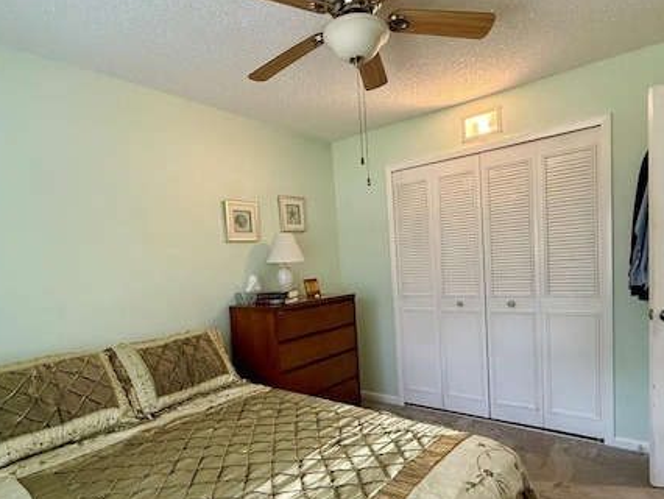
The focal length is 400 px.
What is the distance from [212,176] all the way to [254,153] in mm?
436

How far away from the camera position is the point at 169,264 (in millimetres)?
2503

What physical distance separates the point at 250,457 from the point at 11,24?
2079 mm

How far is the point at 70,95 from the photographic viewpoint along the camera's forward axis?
2.21 m

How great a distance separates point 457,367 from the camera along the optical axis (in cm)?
307

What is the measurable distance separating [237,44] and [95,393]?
1.77 m

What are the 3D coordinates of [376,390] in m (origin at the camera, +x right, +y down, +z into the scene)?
(0.42, 1.33, 3.57)

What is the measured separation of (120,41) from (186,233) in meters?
1.05

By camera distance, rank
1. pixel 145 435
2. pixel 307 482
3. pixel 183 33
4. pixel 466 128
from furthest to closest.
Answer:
pixel 466 128
pixel 183 33
pixel 145 435
pixel 307 482

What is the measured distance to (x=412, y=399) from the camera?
3338 millimetres

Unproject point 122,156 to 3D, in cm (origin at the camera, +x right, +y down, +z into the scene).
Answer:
(-118, -50, 236)

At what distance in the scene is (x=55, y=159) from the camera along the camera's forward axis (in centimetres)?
211

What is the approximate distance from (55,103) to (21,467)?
171cm

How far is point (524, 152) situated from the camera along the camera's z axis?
2772 millimetres

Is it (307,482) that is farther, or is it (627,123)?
(627,123)

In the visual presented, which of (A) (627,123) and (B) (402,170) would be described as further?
(B) (402,170)

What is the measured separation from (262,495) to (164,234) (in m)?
1.81

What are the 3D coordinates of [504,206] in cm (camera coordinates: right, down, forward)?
(123, -28, 285)

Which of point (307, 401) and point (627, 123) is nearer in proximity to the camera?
point (307, 401)

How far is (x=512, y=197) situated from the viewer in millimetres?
2814

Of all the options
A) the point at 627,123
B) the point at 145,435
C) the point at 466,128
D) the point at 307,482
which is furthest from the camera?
the point at 466,128

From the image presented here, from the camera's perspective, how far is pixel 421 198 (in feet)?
10.7

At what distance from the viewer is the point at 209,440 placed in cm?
150
